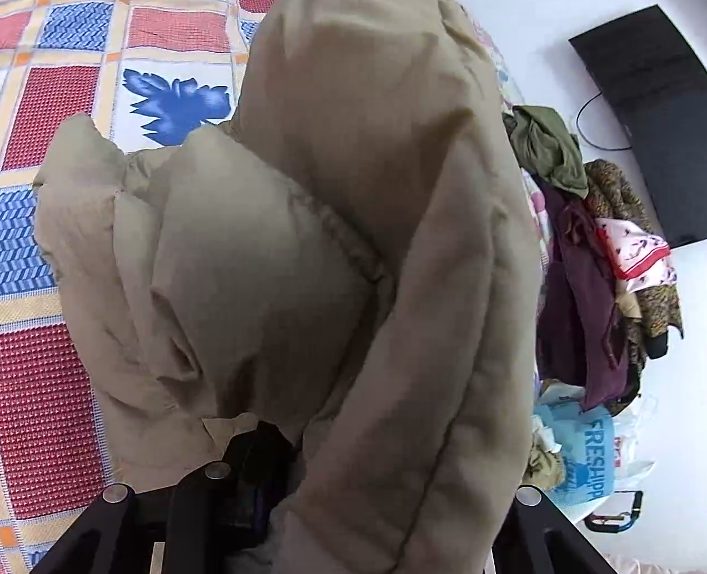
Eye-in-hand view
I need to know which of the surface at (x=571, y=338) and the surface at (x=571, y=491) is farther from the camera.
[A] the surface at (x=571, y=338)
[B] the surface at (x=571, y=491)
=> [B] the surface at (x=571, y=491)
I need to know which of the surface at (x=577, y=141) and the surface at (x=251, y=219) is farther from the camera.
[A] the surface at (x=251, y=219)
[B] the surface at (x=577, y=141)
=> [B] the surface at (x=577, y=141)
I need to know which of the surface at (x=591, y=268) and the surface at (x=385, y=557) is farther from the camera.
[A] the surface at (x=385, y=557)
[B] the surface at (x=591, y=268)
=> [B] the surface at (x=591, y=268)
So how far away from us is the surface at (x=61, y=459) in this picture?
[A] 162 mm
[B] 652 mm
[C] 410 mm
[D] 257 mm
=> [A] 162 mm
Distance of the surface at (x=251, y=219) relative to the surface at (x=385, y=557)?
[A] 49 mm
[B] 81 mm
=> [B] 81 mm
